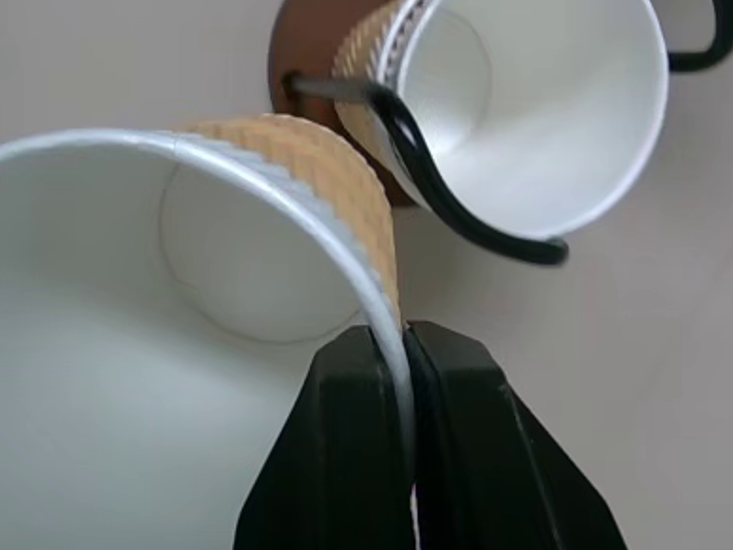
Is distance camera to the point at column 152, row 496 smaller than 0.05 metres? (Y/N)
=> N
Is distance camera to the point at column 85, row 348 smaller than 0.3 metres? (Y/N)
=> Y
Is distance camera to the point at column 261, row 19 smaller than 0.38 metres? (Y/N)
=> Y
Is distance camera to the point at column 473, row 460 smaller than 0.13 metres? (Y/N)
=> Y
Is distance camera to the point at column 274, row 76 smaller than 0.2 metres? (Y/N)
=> N
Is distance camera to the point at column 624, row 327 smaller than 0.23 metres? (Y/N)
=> N
